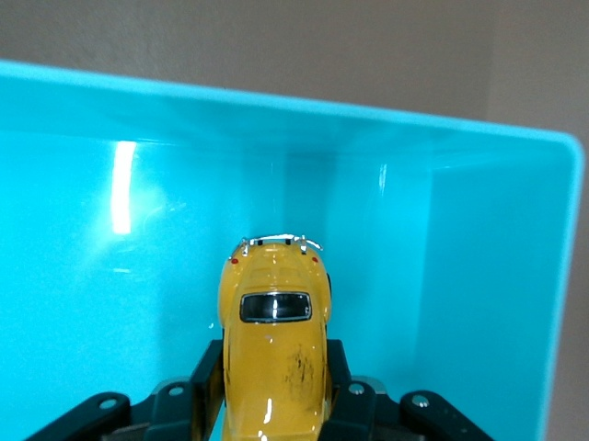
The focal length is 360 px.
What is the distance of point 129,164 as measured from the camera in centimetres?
19.8

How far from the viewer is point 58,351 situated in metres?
0.204

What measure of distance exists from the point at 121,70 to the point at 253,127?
10.1cm

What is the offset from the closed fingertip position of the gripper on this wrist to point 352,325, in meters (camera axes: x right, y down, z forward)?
(0.049, 0.009, 0.085)

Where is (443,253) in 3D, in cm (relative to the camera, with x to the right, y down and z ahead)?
(9.8, 1.9, 23.9)

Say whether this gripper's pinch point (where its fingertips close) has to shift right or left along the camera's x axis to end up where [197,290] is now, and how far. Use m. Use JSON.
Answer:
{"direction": "left", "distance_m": 0.051}

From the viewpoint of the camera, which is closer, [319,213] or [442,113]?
[319,213]

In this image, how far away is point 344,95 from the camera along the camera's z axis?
0.232 metres

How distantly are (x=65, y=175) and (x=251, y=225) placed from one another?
104 millimetres

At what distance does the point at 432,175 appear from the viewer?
0.247m

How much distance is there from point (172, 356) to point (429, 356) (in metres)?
0.176

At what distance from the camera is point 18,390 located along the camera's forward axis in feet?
0.662

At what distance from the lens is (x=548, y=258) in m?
0.175

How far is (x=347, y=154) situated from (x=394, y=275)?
0.308 ft

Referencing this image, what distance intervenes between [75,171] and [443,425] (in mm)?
204

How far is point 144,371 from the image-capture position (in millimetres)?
218

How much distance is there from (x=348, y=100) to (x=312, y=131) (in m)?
0.086

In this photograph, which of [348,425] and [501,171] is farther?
[501,171]

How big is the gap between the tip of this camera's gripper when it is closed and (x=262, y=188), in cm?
10.0

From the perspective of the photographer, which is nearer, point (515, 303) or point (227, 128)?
point (227, 128)

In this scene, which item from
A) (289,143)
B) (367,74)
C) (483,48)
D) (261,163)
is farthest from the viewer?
(483,48)

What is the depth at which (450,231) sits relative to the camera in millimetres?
232

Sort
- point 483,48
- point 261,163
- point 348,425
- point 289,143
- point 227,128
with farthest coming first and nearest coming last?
point 483,48
point 261,163
point 289,143
point 227,128
point 348,425

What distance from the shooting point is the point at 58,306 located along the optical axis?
0.659 ft

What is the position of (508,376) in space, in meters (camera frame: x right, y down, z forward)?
(0.117, 0.084, 0.195)

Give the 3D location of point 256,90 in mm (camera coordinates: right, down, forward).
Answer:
(-25, -82, 218)

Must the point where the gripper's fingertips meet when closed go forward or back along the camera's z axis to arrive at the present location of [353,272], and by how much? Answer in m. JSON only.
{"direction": "forward", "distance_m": 0.078}
